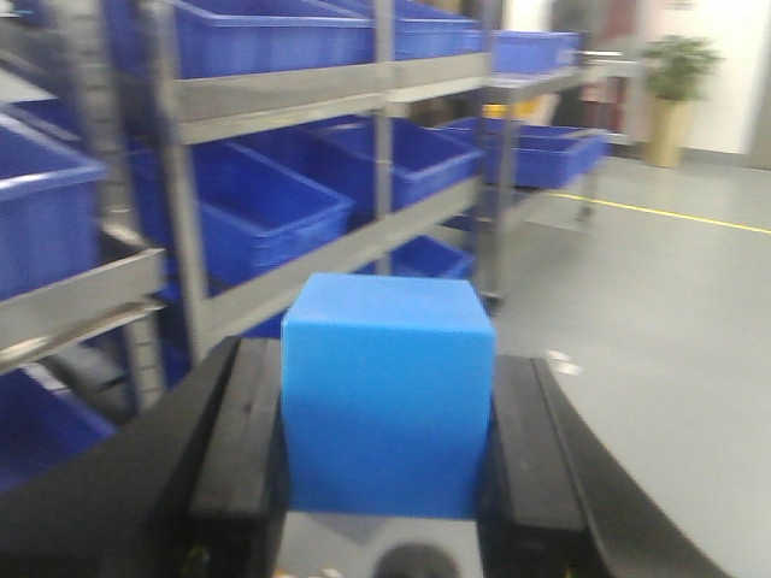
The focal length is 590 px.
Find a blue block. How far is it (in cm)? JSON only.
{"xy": [389, 355], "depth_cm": 9.3}
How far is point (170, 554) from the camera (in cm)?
7.3
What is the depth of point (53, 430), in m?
1.08
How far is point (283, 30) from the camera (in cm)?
121.2
